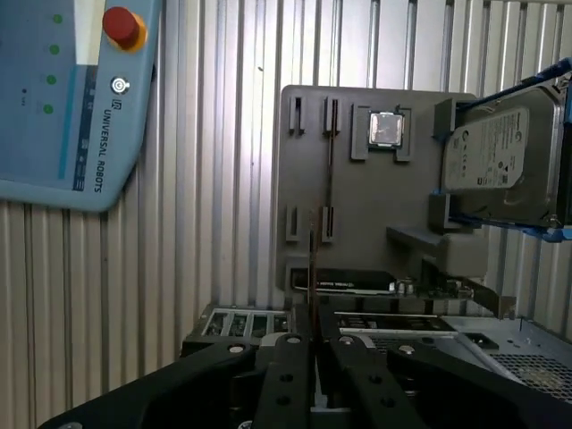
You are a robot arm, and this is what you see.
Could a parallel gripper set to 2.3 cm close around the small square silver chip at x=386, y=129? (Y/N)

N

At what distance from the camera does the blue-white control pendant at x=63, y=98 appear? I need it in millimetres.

Around 332 mm.

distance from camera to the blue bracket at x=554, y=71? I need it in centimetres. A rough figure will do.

The depth is 23 cm.

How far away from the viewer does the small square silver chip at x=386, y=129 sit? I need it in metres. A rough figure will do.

I'd estimate 0.35 m.

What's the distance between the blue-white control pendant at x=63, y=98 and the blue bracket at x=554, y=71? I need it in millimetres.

Estimated: 402 mm.

